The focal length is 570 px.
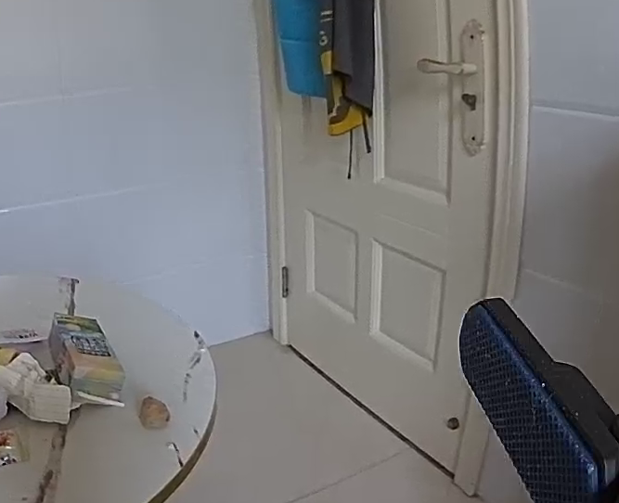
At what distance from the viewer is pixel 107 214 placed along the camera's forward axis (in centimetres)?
142.5

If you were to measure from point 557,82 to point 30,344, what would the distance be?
0.77 metres

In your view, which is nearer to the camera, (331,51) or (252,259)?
(331,51)

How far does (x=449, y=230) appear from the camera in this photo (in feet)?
3.48

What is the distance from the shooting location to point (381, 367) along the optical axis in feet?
4.43

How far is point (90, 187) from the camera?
1.38m

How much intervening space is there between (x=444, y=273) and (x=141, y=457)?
2.657ft

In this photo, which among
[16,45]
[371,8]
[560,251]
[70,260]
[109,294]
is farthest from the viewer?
[70,260]

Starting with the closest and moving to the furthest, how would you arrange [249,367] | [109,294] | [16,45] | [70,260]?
[109,294] → [16,45] → [70,260] → [249,367]

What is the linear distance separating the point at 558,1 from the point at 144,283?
4.082 ft

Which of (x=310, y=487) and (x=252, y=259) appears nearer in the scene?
(x=310, y=487)

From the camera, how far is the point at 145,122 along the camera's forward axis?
4.605 feet

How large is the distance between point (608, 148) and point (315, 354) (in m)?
1.07

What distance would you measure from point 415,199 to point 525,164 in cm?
29.6

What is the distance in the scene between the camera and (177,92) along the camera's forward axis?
4.673ft

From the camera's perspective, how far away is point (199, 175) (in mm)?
1534

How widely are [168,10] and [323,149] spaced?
535mm

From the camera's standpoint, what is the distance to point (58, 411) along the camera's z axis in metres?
0.42

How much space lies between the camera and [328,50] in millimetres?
1052

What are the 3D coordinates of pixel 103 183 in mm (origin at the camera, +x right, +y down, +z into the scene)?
(-523, -166, 1392)

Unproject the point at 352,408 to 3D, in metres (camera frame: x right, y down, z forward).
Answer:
(0.117, 0.407, 1.448)

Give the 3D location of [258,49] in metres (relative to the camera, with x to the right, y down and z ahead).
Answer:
(-0.134, -0.550, 1.500)

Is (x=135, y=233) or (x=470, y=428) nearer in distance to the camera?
(x=470, y=428)
